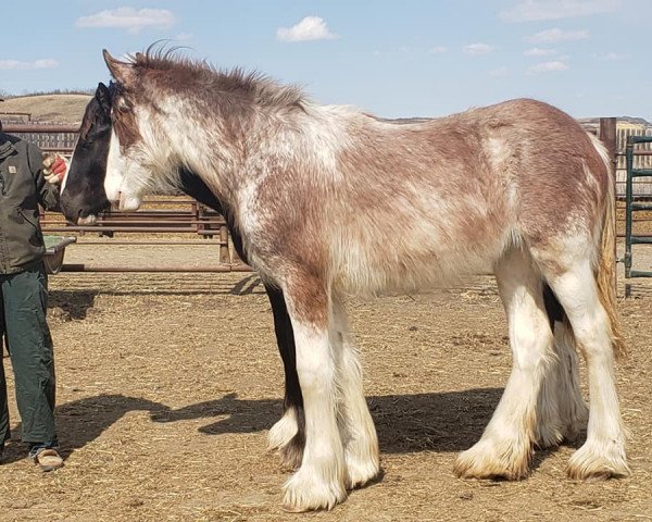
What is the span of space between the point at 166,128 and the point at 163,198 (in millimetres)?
16132

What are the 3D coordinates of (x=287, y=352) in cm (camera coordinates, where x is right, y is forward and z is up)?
(-21, 475, -51)

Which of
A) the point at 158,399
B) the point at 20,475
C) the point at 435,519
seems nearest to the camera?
the point at 435,519

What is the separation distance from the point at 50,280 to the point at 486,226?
29.0 feet

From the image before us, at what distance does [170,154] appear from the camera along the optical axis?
14.3 feet

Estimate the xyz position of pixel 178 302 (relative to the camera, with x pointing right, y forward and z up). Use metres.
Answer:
(-1.74, 10.12, -0.49)

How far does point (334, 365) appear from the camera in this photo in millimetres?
4199

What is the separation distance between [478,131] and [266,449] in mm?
2146

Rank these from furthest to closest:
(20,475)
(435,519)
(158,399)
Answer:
1. (158,399)
2. (20,475)
3. (435,519)

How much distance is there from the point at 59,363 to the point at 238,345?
1.58 meters

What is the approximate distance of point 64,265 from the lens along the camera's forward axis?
9891mm

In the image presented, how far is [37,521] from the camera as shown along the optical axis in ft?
13.0

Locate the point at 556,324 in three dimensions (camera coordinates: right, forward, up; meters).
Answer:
(1.29, 4.81, -0.36)

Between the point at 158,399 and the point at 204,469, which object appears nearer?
the point at 204,469

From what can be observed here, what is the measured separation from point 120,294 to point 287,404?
6022 millimetres

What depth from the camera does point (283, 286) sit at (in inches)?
162

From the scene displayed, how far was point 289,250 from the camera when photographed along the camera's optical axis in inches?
161

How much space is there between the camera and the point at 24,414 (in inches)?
189

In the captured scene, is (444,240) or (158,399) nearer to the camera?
(444,240)

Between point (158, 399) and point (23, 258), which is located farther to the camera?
point (158, 399)

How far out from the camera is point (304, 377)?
13.5 feet

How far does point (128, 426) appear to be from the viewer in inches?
216

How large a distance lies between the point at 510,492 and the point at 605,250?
141cm
